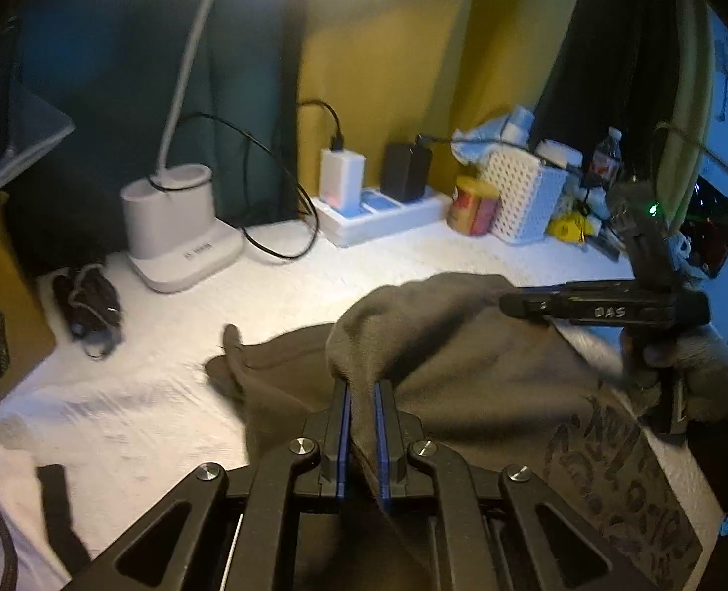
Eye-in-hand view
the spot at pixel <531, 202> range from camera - 31.8 centimeters.
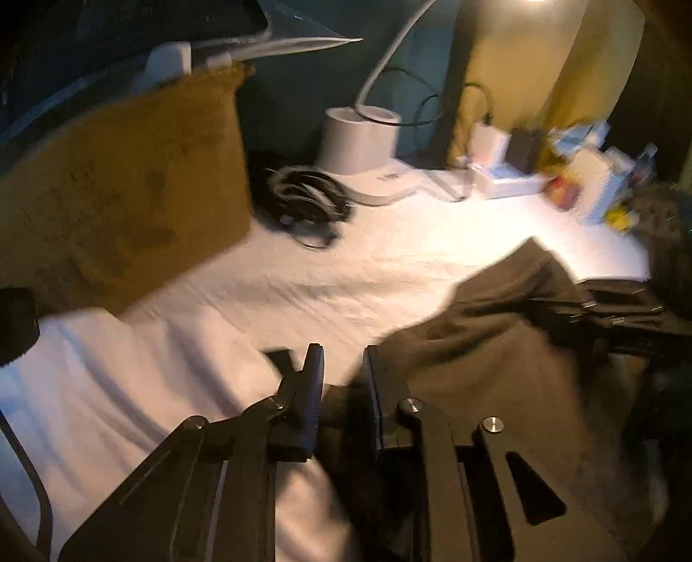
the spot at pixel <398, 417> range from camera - 7.4 centimeters.
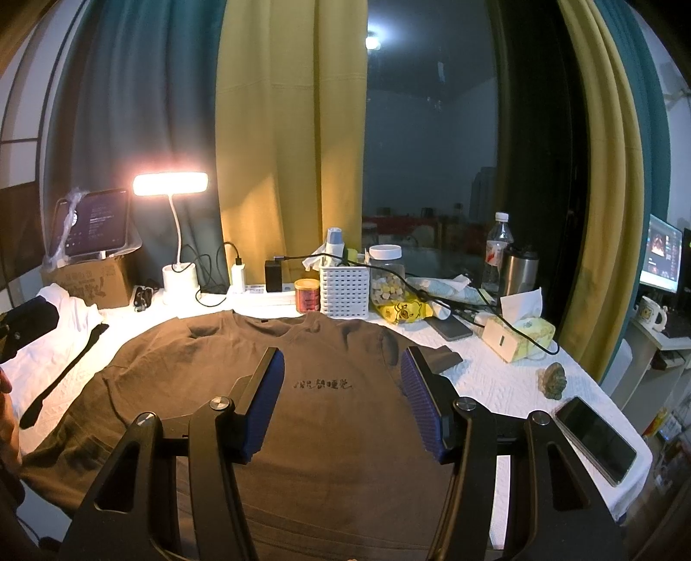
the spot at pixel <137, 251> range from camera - 55.5 centimeters.
